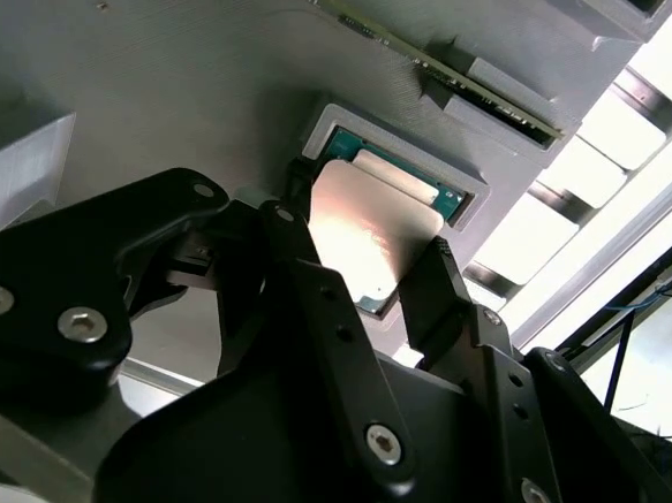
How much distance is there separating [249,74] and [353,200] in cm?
4.8

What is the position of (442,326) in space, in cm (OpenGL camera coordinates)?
(3.0, -2.1, -12.9)

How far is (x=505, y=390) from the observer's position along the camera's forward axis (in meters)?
0.090

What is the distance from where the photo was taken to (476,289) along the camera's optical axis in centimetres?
18.4

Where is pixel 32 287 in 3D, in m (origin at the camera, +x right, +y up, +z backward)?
(-0.046, -0.005, -0.067)

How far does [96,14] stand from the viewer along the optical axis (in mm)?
124

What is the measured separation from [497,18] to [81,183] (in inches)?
5.46

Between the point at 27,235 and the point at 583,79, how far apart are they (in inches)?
5.84

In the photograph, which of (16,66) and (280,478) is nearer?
(280,478)

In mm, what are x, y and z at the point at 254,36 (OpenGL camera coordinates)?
(-23, 61, -128)

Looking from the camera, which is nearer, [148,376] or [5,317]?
[5,317]

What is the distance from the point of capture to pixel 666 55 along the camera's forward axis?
14.1 centimetres

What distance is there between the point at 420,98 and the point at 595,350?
1.212 m

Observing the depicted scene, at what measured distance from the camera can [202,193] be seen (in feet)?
0.348

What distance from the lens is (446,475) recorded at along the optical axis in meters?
0.072

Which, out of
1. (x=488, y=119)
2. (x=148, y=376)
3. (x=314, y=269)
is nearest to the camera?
(x=314, y=269)

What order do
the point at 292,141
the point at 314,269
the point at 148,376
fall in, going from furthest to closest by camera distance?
the point at 148,376 > the point at 292,141 > the point at 314,269

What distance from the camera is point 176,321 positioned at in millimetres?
181

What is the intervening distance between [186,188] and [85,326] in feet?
0.157

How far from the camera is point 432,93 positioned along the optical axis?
0.426 ft

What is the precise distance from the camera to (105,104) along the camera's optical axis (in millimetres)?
137

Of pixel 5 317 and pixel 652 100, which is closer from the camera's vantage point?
pixel 5 317

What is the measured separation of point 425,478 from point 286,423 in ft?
0.075
